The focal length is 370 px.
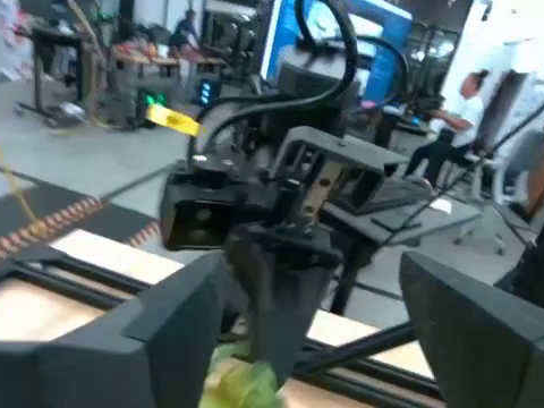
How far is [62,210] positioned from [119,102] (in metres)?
2.425

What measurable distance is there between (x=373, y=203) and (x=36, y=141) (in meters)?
3.587

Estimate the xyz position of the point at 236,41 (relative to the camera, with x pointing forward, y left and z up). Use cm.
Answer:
(526.5, 51.1, 232.4)

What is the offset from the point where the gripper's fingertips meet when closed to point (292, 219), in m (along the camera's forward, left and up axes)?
(0.104, 0.000, 0.011)

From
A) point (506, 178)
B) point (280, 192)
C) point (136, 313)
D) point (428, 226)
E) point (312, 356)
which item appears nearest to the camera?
point (136, 313)

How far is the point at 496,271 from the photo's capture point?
2.997 meters

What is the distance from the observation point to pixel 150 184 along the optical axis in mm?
3179

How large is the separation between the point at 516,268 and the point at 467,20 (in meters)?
4.672

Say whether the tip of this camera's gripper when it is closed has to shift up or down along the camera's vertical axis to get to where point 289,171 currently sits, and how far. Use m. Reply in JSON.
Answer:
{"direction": "up", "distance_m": 0.038}

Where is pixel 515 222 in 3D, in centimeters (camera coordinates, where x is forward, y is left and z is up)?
(405.1, -273.4, -21.1)

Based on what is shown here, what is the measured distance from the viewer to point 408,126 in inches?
147.00

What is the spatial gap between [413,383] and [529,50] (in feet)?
15.456

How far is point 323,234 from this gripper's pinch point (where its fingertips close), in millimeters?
113

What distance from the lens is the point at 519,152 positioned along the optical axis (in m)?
3.209

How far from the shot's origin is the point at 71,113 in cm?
413.9

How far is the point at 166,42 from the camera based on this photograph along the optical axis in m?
4.909

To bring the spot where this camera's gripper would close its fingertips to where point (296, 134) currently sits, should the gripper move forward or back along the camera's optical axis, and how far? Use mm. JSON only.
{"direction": "forward", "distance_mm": 80}

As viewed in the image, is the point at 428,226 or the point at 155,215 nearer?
the point at 428,226

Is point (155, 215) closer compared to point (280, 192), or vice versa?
point (280, 192)

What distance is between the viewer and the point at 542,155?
126.52 inches

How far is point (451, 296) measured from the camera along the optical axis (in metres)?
0.078

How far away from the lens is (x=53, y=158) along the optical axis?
3241 mm

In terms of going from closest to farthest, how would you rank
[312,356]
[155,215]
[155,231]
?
[312,356] → [155,231] → [155,215]

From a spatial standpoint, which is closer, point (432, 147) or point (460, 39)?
point (432, 147)

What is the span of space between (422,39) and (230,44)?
258.6 centimetres

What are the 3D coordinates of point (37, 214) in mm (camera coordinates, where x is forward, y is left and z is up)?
(2358, 1499, -69)

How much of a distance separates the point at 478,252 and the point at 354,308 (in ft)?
5.737
